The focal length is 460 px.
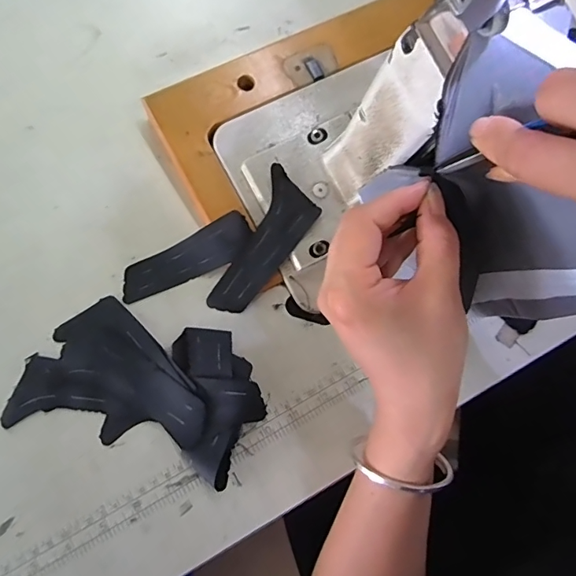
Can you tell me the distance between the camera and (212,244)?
0.375 m

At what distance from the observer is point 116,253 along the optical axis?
0.377 m

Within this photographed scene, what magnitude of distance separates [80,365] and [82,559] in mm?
134

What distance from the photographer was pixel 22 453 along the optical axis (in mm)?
333

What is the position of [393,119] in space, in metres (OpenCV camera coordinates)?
(0.064, -0.103, 0.280)

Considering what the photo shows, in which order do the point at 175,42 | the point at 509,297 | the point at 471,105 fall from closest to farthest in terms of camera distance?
1. the point at 471,105
2. the point at 509,297
3. the point at 175,42

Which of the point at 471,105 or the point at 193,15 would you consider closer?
the point at 471,105

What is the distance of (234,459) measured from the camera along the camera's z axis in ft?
1.116

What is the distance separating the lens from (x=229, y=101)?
0.390 m

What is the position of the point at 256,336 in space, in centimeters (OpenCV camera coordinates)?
(-2.5, 3.8, 36.3)

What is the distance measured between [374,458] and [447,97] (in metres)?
0.200

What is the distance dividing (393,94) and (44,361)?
1.020ft

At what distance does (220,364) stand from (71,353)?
0.118 meters

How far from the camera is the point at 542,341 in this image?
36.6 cm

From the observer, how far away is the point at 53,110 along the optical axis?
1.339 ft

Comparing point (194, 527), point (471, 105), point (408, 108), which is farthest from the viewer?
point (194, 527)

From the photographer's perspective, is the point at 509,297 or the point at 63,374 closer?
the point at 509,297

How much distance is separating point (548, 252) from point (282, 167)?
207 millimetres

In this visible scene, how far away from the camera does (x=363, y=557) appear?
0.283m

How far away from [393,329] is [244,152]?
224 millimetres

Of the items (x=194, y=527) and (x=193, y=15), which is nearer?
(x=194, y=527)

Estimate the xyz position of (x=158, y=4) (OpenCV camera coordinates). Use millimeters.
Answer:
(-125, -273, 442)

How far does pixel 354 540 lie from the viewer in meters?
0.290
